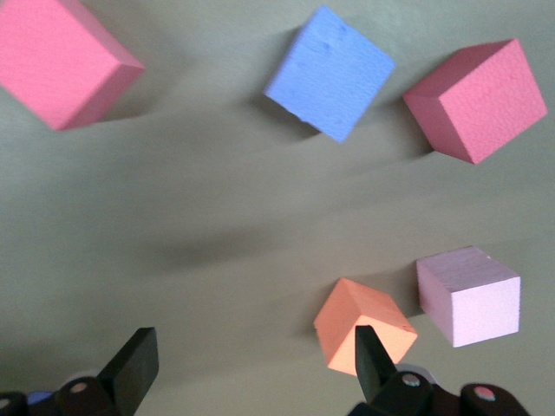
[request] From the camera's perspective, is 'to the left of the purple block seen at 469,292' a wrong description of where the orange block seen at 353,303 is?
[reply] no
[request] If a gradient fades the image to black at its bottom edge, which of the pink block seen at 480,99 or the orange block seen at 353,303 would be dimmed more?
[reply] the orange block
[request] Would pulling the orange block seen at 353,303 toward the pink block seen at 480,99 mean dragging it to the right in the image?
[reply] yes
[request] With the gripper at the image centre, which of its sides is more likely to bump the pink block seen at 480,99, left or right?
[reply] right
